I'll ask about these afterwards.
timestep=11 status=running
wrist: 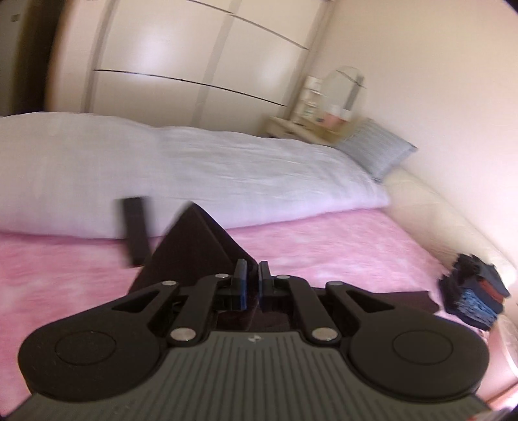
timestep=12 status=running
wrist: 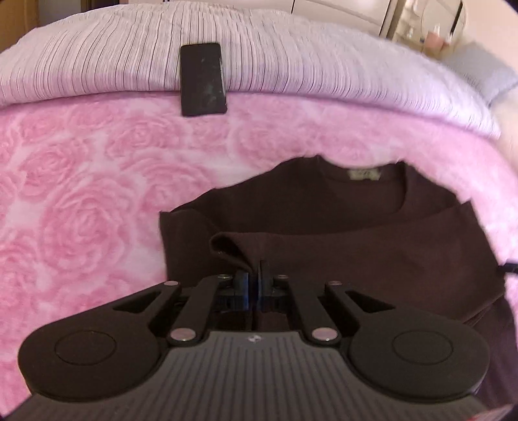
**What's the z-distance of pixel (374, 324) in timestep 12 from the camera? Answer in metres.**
I'd estimate 0.06 m.

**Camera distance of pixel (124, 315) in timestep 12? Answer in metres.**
Pixel (124, 315) in timestep 12 sits about 0.06 m away.

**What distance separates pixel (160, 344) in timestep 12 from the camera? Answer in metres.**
Maybe 0.06 m.

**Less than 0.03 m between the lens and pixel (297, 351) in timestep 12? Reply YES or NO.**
NO

